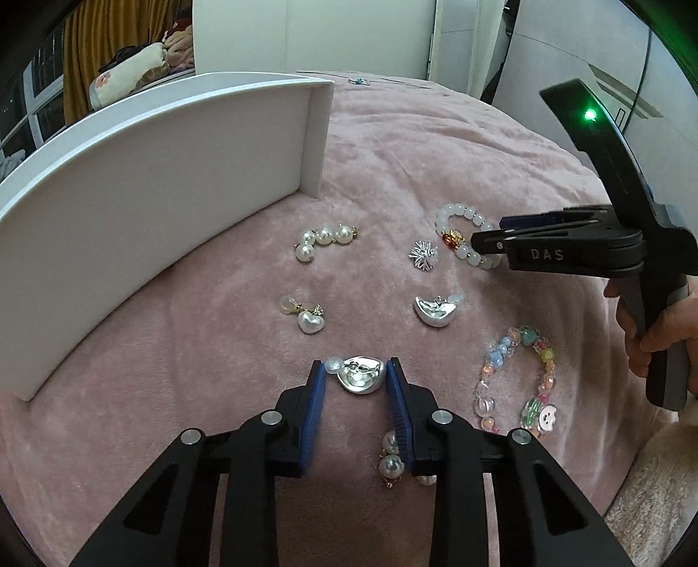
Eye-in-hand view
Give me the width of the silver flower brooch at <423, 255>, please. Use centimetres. 1.8 centimetres
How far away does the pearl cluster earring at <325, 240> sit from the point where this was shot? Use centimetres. 16.8 centimetres
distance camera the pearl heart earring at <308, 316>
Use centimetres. 13.6 centimetres
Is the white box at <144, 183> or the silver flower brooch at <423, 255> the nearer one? the white box
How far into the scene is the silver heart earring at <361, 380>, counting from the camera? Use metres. 0.122 metres
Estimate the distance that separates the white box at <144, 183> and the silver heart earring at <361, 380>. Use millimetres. 143 millimetres
